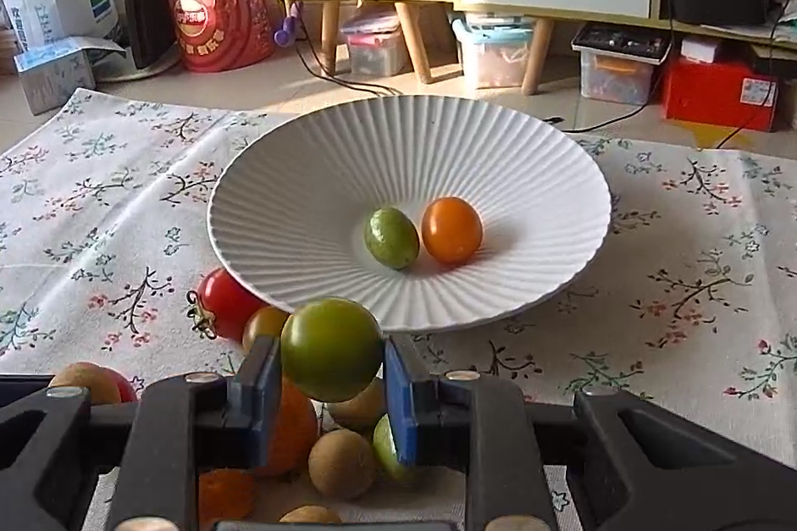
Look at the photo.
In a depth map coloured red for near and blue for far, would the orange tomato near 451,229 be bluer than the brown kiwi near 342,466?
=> Yes
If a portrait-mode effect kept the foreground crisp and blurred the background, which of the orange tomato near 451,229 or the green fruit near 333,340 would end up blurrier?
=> The orange tomato
